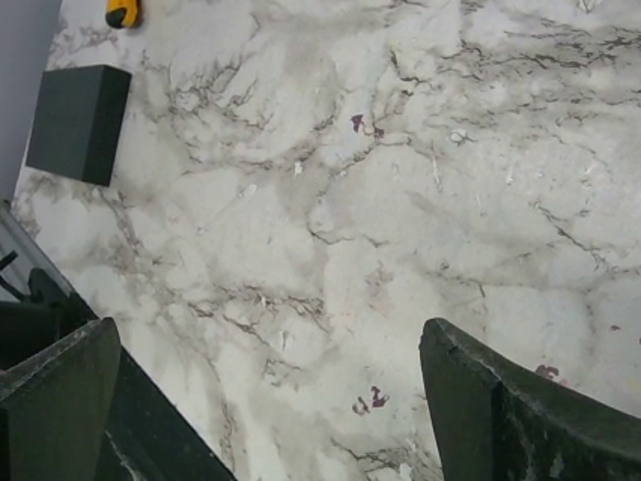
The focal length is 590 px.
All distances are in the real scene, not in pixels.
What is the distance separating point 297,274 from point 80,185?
31.9 centimetres

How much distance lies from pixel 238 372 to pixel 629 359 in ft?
0.693

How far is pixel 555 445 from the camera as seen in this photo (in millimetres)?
74

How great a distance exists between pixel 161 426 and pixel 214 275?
113 mm

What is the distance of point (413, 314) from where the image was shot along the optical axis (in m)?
0.261

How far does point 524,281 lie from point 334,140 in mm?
129

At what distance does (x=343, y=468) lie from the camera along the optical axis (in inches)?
10.87

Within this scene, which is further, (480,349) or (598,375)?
(598,375)

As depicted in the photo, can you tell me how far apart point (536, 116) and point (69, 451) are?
201 millimetres

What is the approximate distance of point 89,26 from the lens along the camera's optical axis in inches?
23.06

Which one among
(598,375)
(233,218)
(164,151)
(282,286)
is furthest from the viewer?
(164,151)

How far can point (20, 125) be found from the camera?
2.320 ft

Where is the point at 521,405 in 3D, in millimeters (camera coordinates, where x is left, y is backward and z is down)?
(-30, -89, 25)

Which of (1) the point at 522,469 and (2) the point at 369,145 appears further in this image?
(2) the point at 369,145

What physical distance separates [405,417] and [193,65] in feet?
0.969

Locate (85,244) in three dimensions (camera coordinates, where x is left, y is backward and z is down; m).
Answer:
(0.213, -0.523, 0.004)

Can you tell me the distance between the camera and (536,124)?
233 millimetres

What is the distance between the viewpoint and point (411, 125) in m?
0.277

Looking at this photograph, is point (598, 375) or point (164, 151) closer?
point (598, 375)

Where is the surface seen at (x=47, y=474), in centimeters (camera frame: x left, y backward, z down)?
(4.9, -10.2, 4.2)

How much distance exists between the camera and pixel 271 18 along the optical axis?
366 mm

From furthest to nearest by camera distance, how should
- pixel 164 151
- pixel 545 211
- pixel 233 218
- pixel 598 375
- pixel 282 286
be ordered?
pixel 164 151 → pixel 233 218 → pixel 282 286 → pixel 545 211 → pixel 598 375

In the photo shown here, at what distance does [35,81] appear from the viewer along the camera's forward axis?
0.702m
